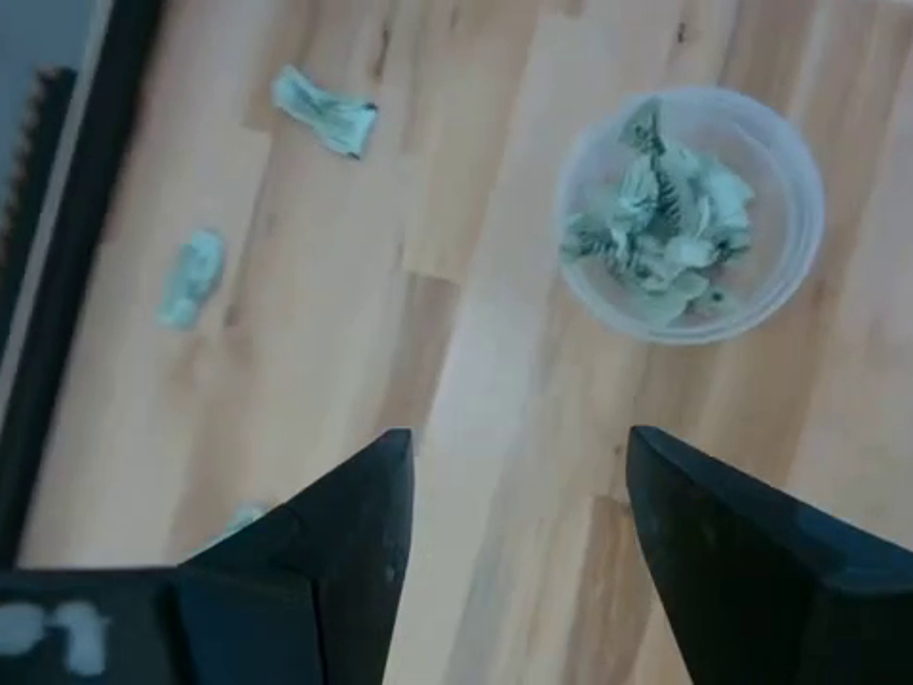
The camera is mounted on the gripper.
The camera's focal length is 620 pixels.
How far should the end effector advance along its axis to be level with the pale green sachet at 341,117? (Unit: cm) 26.0 cm
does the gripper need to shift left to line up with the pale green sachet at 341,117 yes
